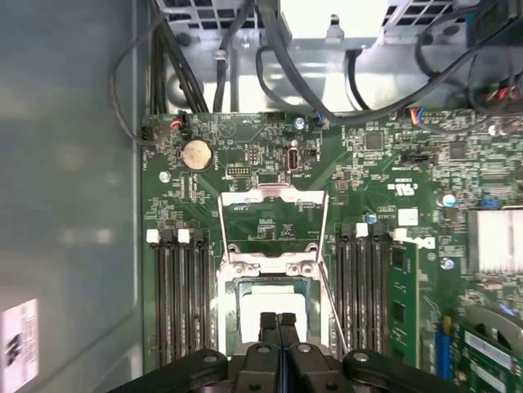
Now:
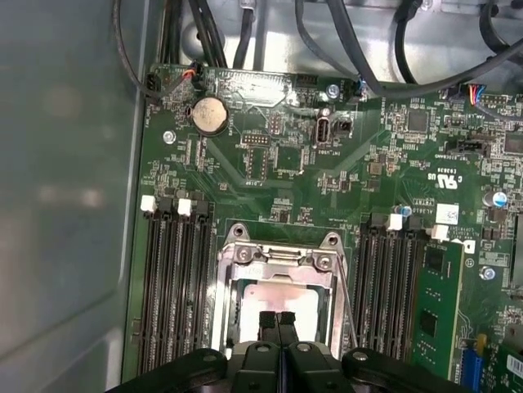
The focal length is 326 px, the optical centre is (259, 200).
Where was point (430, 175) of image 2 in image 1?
[389, 186]
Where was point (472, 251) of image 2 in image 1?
[433, 246]
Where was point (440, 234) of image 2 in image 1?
[400, 236]
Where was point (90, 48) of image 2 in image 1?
[95, 120]
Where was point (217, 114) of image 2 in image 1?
[204, 153]
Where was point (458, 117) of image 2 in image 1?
[407, 134]
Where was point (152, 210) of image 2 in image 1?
[156, 241]
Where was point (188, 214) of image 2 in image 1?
[187, 242]
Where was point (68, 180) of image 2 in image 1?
[88, 228]
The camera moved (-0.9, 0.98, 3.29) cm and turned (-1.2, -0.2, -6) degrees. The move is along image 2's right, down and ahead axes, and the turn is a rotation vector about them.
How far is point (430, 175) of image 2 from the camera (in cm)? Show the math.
In image 1: (389, 186)
Lens distortion: small
Corrected for the turn = (389, 186) rotated by (1.2, 0.2, 6) degrees = (392, 193)
Shift in x = 392 − 430 = -38 px
Pixels from centre = 392 − 259 = 133 px
Depth = (focal length × move right − pixels from centre × move ahead) ÷ shift = (326 × (-0.9) − 133 × 3.29) ÷ (-38) = (-293.4 − 437.57) ÷ (-38) = -730.97 ÷ (-38) = 19.2 cm
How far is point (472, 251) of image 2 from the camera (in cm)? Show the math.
In image 1: (433, 246)
Lens distortion: small
Corrected for the turn = (433, 246) rotated by (1.2, 0.2, 6) degrees = (428, 257)
Shift in x = 428 − 472 = -44 px
Pixels from centre = 428 − 259 = 169 px
Depth = (focal length × move right − pixels from centre × move ahead) ÷ shift = (326 × (-0.9) − 169 × 3.29) ÷ (-44) = (-293.4 − 556.01) ÷ (-44) = -849.41 ÷ (-44) = 19.3 cm
